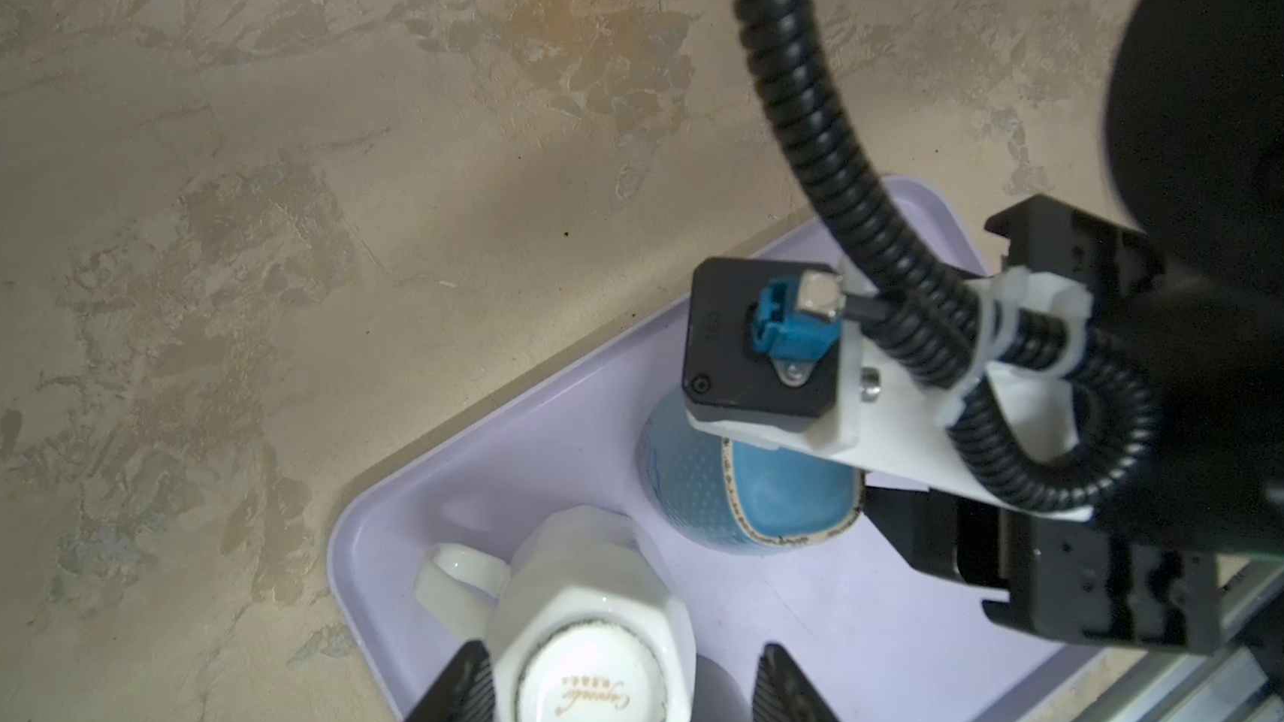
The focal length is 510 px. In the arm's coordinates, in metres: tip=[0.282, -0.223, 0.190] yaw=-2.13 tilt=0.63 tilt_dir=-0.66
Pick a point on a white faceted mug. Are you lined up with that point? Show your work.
White faceted mug: at (590, 699)
Where the gripper would land, going straight down: (618, 598)
Error right in the picture ≈ -0.008 m
Error up in the picture ≈ -0.026 m
Picture right, in the arm's axes = (cos(yaw), sin(yaw)) = (cos(-2.13), sin(-2.13)) = (-0.531, -0.848)
Picture up, in the arm's axes = (-sin(yaw), cos(yaw)) = (0.848, -0.531)
Move = error right · picture right + error up · picture up = -0.008 · (-0.531, -0.848) + (-0.026) · (0.848, -0.531) = (-0.018, 0.021) m
New position = tip + move = (0.282, -0.223) + (-0.018, 0.021) = (0.264, -0.202) m
Length of the move = √((-0.018)² + 0.021²) = 0.028 m
Lined up (within 0.02 m)? 0.028 ≥ 0.02, so no
